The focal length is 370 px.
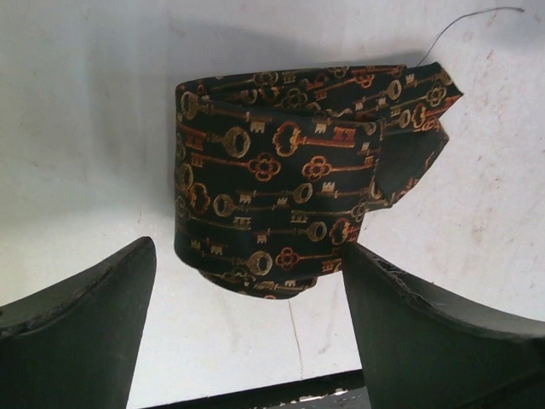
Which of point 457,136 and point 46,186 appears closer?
point 46,186

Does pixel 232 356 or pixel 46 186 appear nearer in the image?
pixel 46 186

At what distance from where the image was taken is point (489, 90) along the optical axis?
22.8 cm

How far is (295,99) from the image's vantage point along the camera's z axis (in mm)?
169

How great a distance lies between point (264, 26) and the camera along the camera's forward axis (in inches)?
6.50

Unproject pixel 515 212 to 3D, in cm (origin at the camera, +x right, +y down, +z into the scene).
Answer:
(17.7, 0.6, 27.7)

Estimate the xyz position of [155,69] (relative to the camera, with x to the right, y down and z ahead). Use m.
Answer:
(-0.050, -0.058, 0.153)

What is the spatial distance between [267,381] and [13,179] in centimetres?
18.9

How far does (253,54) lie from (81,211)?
0.347ft

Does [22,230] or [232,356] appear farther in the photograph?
[232,356]

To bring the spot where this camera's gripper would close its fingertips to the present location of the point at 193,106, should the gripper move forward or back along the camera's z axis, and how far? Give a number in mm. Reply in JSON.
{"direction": "back", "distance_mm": 24}

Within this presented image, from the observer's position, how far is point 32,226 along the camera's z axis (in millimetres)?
154

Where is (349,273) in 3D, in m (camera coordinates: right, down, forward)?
(0.029, 0.026, 0.139)

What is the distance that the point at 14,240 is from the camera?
153 millimetres

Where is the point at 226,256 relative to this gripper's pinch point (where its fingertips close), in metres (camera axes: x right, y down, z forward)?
(-0.006, 0.002, -0.009)

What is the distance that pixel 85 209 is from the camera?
0.526ft

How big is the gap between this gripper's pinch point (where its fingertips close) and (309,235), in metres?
0.027

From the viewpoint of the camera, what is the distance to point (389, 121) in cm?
19.4

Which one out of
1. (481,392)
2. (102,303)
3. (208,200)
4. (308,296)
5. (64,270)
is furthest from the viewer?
(308,296)

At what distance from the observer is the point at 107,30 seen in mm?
142

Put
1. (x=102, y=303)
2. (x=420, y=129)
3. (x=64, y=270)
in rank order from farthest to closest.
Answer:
(x=420, y=129) → (x=64, y=270) → (x=102, y=303)

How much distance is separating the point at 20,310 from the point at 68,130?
0.095 m

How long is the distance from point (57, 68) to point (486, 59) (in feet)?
0.745

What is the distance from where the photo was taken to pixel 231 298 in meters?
0.207

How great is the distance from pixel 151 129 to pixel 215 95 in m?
0.036

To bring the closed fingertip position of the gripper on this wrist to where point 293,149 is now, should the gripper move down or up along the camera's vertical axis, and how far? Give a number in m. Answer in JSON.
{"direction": "up", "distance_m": 0.037}

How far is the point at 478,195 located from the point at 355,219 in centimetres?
15.2
